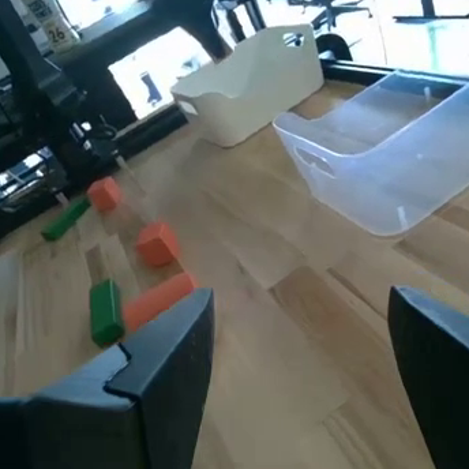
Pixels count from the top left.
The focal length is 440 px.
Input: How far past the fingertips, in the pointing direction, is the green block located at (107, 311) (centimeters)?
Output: approximately 23.9 centimeters
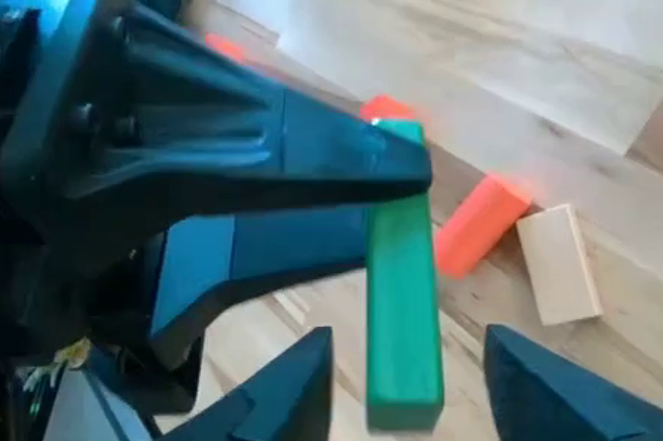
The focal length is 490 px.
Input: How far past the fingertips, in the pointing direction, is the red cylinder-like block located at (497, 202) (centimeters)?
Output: approximately 17.3 centimeters
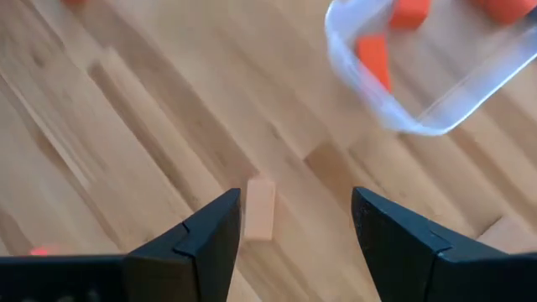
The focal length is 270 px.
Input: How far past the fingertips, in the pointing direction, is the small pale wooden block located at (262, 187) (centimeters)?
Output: approximately 17.2 centimeters
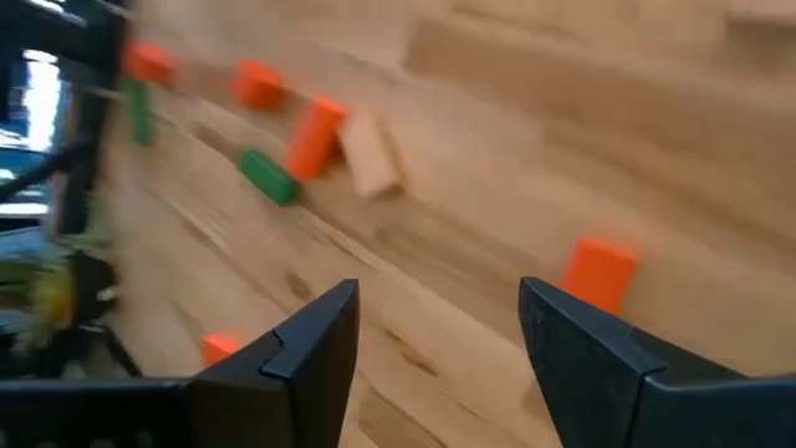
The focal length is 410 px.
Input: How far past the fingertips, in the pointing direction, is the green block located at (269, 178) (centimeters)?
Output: approximately 24.7 centimeters
